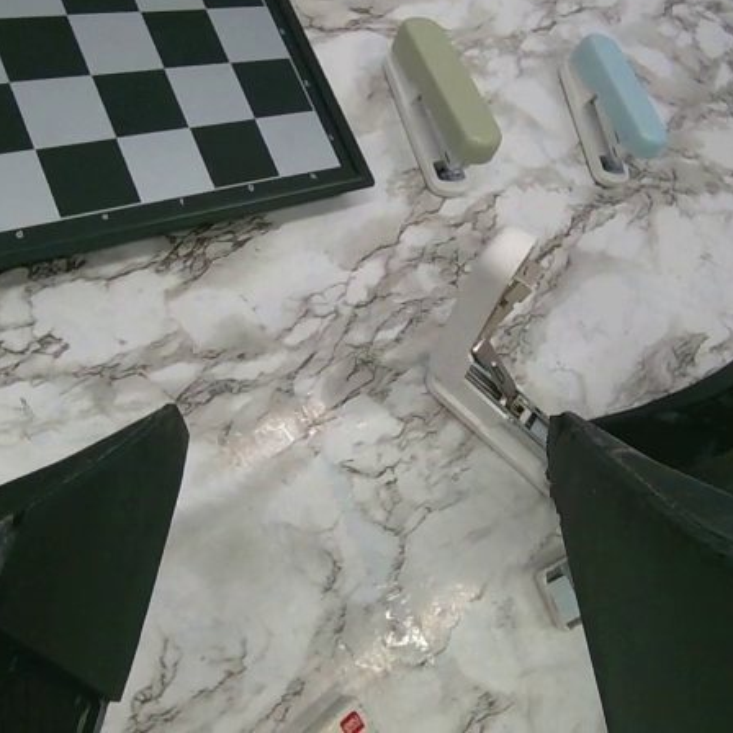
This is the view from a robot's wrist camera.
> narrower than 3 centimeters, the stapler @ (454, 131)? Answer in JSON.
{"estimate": false}
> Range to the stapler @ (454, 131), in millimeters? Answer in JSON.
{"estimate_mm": 358}
